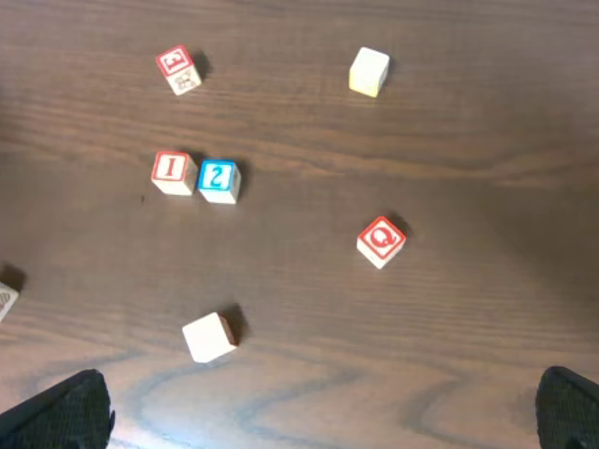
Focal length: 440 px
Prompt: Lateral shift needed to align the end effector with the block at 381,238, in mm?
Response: right 54 mm

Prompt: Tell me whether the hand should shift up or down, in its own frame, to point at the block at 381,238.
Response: down

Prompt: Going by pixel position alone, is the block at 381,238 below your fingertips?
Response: no

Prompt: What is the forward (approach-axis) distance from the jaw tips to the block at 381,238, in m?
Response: about 0.269 m

